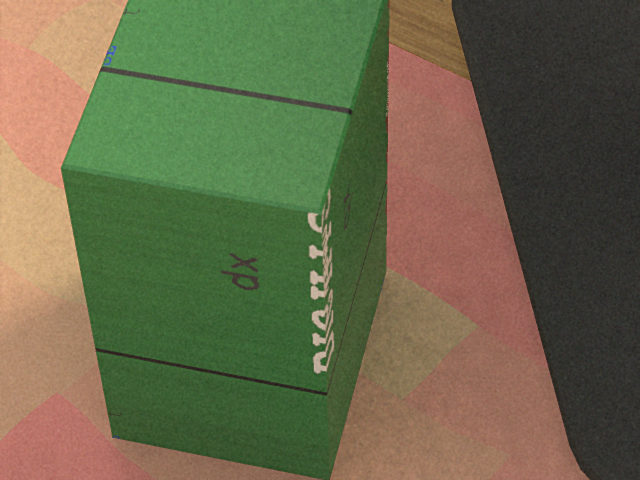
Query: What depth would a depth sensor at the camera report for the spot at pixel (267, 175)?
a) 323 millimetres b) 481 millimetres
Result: b
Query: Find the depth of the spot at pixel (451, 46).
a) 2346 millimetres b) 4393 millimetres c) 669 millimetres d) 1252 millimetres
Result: c
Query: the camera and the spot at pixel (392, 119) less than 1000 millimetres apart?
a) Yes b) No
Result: a
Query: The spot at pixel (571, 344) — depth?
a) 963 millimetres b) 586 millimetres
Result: b
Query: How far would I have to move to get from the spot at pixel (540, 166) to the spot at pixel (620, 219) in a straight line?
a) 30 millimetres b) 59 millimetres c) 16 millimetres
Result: a
